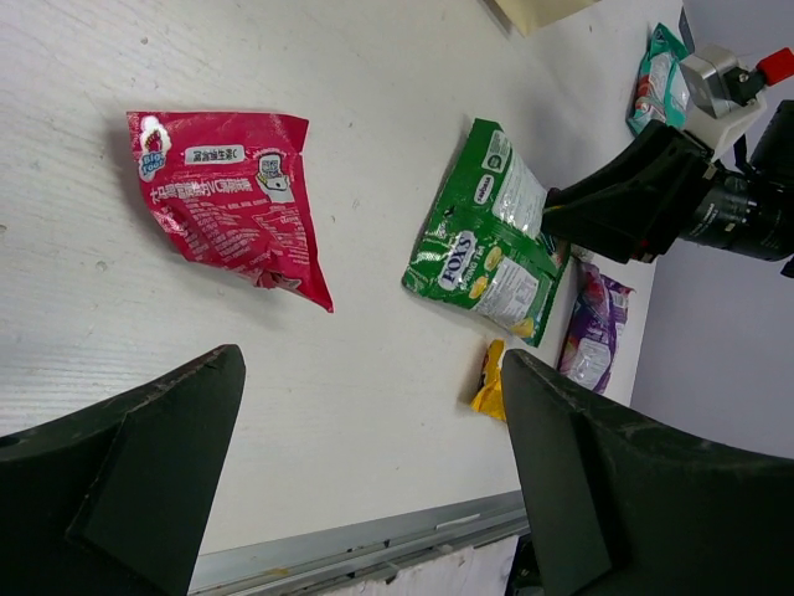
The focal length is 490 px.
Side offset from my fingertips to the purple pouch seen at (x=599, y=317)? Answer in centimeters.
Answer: About 23 cm to the right.
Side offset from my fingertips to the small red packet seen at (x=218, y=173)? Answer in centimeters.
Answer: About 7 cm to the left.
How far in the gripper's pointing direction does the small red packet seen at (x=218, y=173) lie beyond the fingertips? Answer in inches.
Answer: Looks like 4 in.
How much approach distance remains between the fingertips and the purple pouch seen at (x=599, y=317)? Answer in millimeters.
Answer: 238 mm from the fingertips.
